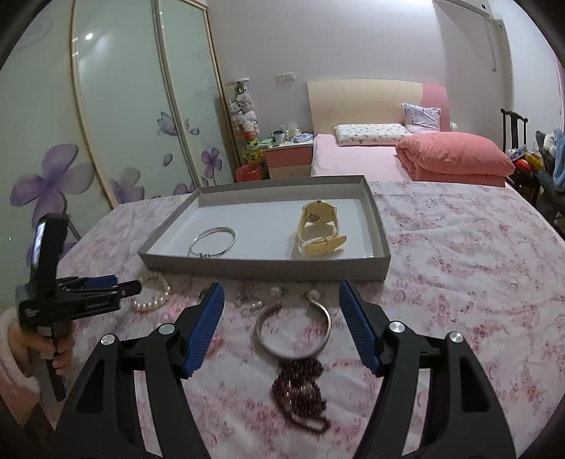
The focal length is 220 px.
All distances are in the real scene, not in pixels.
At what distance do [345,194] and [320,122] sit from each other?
187.6 centimetres

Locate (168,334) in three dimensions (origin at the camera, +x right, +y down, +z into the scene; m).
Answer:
(-0.041, 0.038, 0.065)

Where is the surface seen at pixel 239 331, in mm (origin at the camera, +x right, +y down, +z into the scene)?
(-40, 97, 189)

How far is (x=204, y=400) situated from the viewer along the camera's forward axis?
0.429ft

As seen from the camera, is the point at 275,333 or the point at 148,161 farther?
the point at 148,161

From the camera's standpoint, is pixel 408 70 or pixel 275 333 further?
pixel 408 70

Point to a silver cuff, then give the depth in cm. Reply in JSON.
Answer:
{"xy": [259, 336], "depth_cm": 17.6}

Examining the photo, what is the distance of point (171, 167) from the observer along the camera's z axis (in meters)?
1.368

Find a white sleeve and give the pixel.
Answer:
(13, 379)

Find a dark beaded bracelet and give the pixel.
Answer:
[300, 385]

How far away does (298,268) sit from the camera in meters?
0.213

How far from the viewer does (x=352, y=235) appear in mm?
276

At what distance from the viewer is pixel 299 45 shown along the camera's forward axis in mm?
1558

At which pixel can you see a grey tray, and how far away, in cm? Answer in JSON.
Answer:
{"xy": [261, 267], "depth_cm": 22.2}

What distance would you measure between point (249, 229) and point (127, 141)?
1.163m

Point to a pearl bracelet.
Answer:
(148, 304)

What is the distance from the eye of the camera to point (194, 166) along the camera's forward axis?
158.4 centimetres

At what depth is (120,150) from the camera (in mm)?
910

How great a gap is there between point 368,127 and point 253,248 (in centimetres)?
184.9

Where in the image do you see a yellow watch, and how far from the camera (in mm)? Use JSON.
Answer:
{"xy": [320, 226], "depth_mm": 304}

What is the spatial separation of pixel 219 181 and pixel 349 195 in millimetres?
1822

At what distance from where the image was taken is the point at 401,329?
65mm

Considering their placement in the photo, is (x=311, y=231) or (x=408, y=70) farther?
(x=408, y=70)
